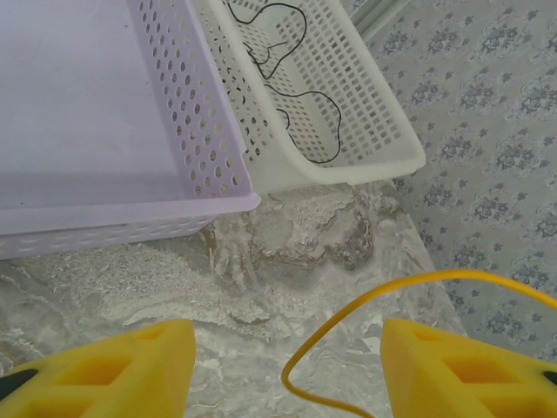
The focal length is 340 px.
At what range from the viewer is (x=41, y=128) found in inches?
9.41

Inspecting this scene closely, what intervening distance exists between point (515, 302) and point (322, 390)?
404 mm

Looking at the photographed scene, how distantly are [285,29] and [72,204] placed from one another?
1.352 feet

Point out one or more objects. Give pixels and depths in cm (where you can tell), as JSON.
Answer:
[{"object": "thin black cable", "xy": [338, 124]}, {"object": "white perforated plastic basket", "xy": [383, 144], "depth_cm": 44.5}, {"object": "lilac perforated plastic basket", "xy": [205, 138], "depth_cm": 27.0}]

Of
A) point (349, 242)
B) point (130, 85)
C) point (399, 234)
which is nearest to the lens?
point (130, 85)

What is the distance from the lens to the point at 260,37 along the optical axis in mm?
495

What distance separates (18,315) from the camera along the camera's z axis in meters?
0.189

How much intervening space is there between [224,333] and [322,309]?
0.116 meters

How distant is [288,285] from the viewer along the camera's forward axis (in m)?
0.328

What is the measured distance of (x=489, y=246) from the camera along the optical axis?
55.1 cm

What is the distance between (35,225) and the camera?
14.0 centimetres

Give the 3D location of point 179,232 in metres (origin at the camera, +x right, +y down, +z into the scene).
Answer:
(-0.078, 0.017, 0.260)

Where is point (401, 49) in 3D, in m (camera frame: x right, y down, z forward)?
(0.221, -0.297, 0.629)

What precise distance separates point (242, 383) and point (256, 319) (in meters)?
0.051

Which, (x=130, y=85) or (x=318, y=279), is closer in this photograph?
(x=130, y=85)

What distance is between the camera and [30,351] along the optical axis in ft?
0.608

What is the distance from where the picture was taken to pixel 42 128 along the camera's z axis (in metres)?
0.239

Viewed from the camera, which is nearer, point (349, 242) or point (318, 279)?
point (318, 279)
